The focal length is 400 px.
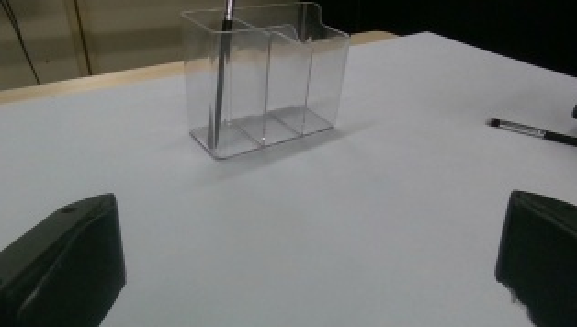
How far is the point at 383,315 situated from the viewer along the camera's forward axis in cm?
20.6

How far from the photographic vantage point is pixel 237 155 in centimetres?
32.2

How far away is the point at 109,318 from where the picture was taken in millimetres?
188

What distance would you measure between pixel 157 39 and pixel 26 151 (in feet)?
4.55

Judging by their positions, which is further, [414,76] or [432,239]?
[414,76]

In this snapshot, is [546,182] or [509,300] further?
[546,182]

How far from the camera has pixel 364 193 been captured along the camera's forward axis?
11.65 inches

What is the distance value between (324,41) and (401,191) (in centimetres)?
13.1

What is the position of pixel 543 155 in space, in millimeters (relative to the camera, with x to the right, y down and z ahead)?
(230, -7, 370)

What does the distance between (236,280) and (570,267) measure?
0.17 metres

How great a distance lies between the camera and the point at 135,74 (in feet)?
1.68

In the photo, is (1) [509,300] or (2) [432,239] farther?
(2) [432,239]

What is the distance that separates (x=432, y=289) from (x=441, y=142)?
0.19 meters

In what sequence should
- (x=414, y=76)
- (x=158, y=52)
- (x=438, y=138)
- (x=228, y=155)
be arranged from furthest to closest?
1. (x=158, y=52)
2. (x=414, y=76)
3. (x=438, y=138)
4. (x=228, y=155)

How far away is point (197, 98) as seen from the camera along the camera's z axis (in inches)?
12.37

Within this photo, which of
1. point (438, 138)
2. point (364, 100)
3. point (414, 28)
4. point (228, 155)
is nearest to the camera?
point (228, 155)

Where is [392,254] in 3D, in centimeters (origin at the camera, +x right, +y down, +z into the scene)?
(6.3, 5.6, 24.5)

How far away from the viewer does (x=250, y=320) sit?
19.6cm

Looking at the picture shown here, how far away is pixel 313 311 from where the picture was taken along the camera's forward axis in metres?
0.20

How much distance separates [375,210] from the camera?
0.28 meters

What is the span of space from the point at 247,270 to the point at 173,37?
5.139ft

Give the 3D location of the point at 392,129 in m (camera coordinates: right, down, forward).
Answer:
(0.099, -0.032, 0.389)

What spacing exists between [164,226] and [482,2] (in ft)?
3.92
